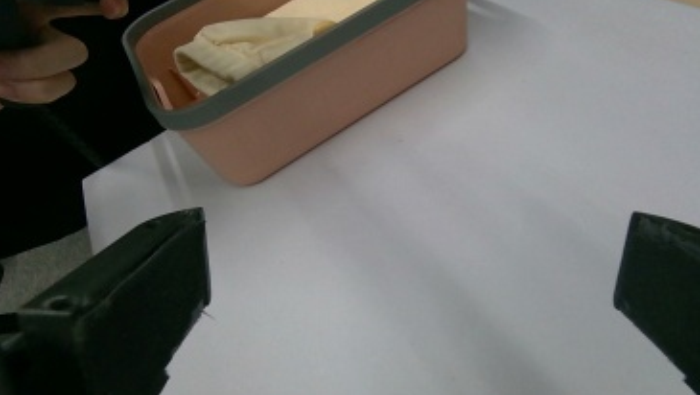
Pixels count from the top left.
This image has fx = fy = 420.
**Tell me how far it is between the folded cream cloth at (277,27) and the spot at (231,0). (Unit: inches) No need to be exact. Number only.**
3

**Which object lies further away from the lens, the folded cream cloth at (277,27) or the spot at (388,25)?**
folded cream cloth at (277,27)

**Order the spot at (163,263) and the spot at (231,0) by distance to the camera: which is closest?**
spot at (163,263)

**What depth does the camera see the spot at (156,142) at? (Unit: inches) No need to be exact. Number only.**
16

**Which is the far one, the spot at (551,12) or the spot at (595,321)?**
spot at (551,12)

